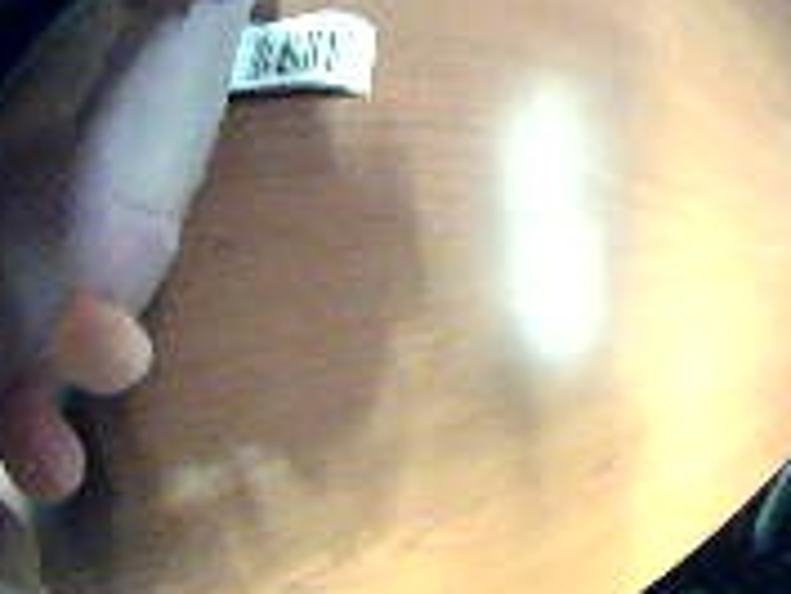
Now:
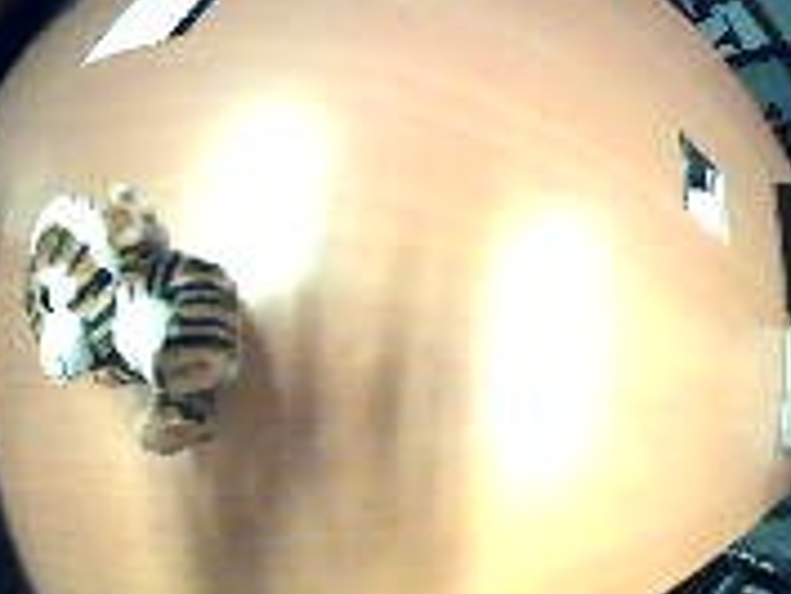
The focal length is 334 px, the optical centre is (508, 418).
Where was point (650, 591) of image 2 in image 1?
[730, 501]
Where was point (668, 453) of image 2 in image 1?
[742, 190]
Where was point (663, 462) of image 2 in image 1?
[737, 208]
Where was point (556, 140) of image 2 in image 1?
out of view
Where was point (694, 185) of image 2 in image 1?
out of view
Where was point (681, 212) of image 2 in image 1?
out of view
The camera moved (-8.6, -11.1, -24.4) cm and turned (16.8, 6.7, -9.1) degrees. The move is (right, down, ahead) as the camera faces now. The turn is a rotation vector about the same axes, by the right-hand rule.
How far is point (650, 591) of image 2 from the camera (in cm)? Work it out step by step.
Same point in image 1: (730, 501)
Lens distortion: too large to triangulate
Depth ≈ 47.1 cm
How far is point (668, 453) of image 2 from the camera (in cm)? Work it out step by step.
Same point in image 1: (742, 190)
Lens distortion: too large to triangulate
Depth ≈ 43.4 cm
